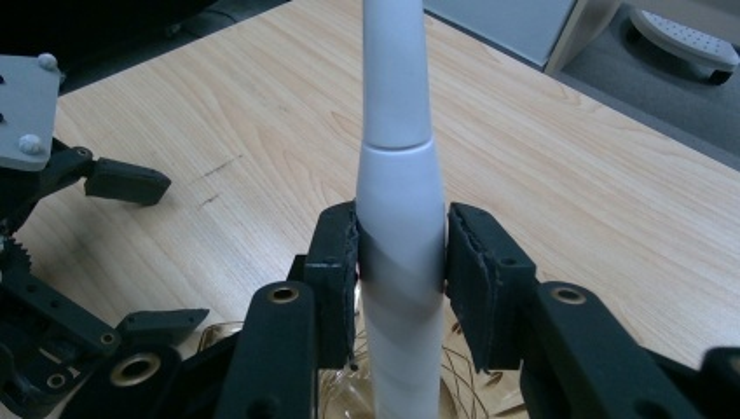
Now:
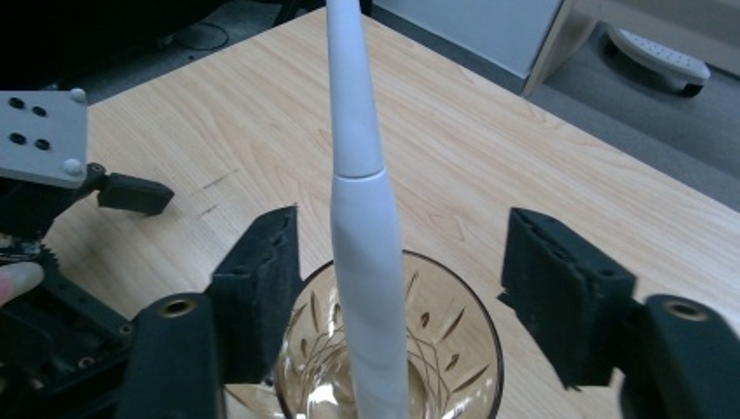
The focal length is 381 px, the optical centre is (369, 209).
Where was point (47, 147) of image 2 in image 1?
[3, 121]
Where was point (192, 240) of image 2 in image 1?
[192, 232]
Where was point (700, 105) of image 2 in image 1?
[729, 93]
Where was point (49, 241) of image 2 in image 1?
[36, 234]
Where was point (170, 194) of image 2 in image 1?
[166, 182]
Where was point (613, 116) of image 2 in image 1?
[635, 104]
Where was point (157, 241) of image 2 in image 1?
[154, 234]
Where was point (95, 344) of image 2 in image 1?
[71, 356]
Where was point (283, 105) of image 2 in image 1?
[292, 86]
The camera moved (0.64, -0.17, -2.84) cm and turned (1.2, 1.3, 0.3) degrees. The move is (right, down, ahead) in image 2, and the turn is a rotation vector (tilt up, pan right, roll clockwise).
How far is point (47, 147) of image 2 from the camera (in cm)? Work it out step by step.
Match in image 1: (3, 121)
Lens distortion: small
With the camera's turn undone = (3, 121) rotated by (-1.2, -1.3, -0.3) degrees = (-13, 129)
Parallax in x = -13 − 47 = -60 px
Pixels from centre = -13 − 369 = -382 px
Depth = (focal length × move right − pixels from centre × move ahead) / parallax = (381 × 0.64 − (-382) × (-2.84)) / (-60) = (243.84 − 1084.88) / (-60) = -841.04 / (-60) = 14.0 cm
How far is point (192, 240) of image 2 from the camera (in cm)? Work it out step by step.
Match in image 1: (192, 232)
Lens distortion: small
With the camera's turn undone = (192, 232) rotated by (-1.2, -1.3, -0.3) degrees = (181, 241)
Parallax in x = 181 − 192 = -11 px
Pixels from centre = 181 − 369 = -188 px
Depth = (focal length × move right − pixels from centre × move ahead) / parallax = (381 × 0.64 − (-188) × (-2.84)) / (-11) = (243.84 − 533.92) / (-11) = -290.08 / (-11) = 26.4 cm
